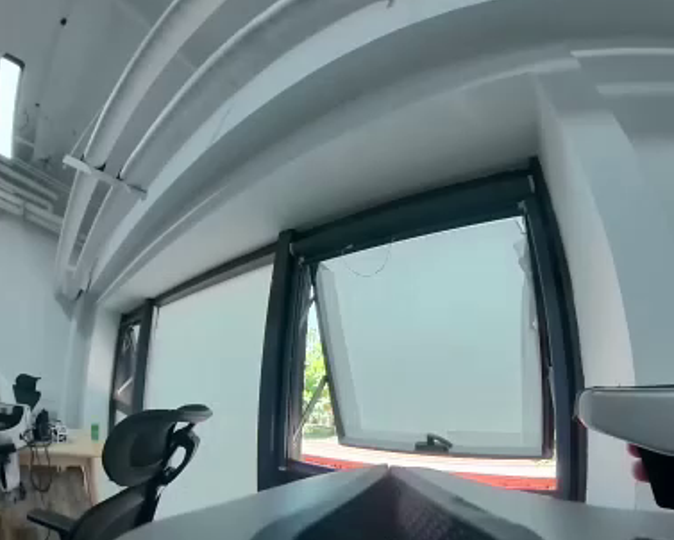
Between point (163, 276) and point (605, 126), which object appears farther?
point (163, 276)

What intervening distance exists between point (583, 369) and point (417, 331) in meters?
0.545

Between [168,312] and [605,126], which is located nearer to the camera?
[605,126]

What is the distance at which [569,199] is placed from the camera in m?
0.411

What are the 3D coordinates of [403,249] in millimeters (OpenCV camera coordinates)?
(230, -77, 942)

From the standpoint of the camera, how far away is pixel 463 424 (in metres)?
0.729

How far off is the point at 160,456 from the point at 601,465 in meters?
0.861

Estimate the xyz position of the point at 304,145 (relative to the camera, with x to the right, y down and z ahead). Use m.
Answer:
(-0.097, -0.352, 0.771)

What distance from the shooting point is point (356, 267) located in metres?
1.048

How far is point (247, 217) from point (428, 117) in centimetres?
72.9

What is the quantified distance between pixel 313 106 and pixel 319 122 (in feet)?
0.227

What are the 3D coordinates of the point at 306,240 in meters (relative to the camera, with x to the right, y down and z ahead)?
(-0.113, -0.110, 1.030)

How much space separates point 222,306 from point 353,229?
3.096 feet

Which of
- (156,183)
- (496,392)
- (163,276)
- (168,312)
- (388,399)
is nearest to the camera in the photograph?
(496,392)

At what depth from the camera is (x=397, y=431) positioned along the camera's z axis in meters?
0.866

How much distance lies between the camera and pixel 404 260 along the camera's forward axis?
3.064 ft

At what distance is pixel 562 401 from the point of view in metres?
0.392

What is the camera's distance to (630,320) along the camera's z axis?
0.686ft

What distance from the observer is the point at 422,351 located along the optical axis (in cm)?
85.1

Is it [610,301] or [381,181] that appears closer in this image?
[610,301]

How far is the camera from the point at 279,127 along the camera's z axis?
2.863ft

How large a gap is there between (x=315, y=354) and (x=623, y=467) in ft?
3.264

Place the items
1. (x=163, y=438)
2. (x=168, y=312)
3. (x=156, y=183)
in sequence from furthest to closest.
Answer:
(x=168, y=312) > (x=156, y=183) > (x=163, y=438)
